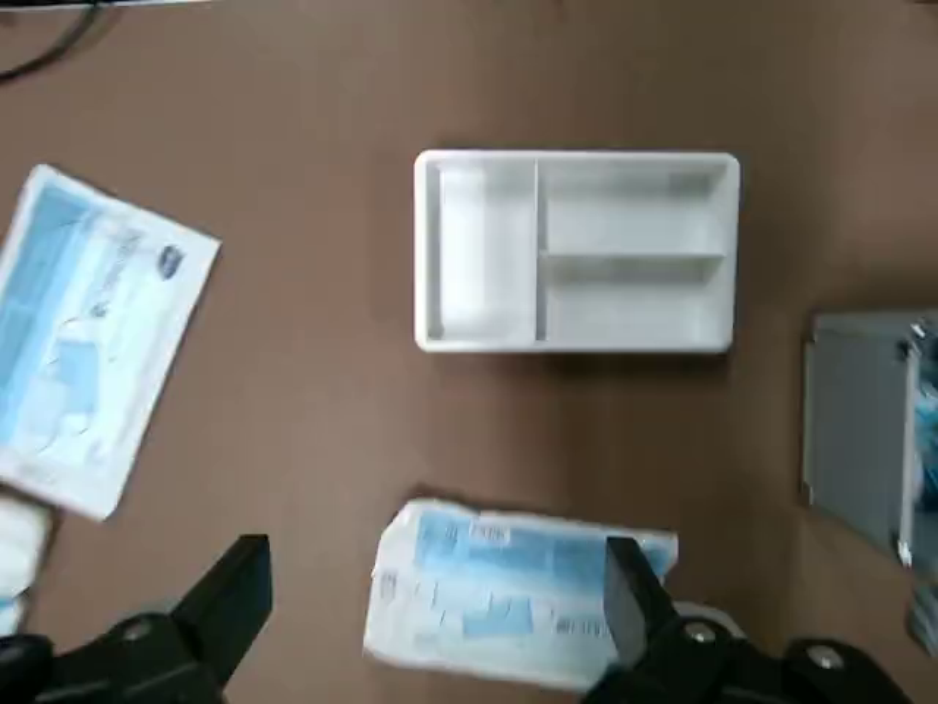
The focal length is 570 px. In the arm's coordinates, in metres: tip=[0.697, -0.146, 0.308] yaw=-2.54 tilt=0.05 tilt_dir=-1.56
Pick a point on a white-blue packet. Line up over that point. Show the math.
White-blue packet: at (513, 594)
Spot straight below the gripper: (457, 391)
Gap right in the image ~ 0.045 m
Gap up in the image ~ -0.167 m
Image right, in the arm's axes = (cos(yaw), sin(yaw)) = (cos(-2.54), sin(-2.54)) = (-0.824, -0.566)
Image up, in the arm's axes = (-sin(yaw), cos(yaw)) = (0.566, -0.824)
Move = gap right * image right + gap up * image up = 0.045 * (-0.824, -0.566) + (-0.167) * (0.566, -0.824) = (-0.132, 0.112) m
Target = tip + move = (0.697, -0.146) + (-0.132, 0.112) = (0.565, -0.034) m
Distance to move = sqrt((-0.132)**2 + 0.112**2) = 0.173 m
Lined up before moving (within 0.02 m)? 0.173 >= 0.02, so no
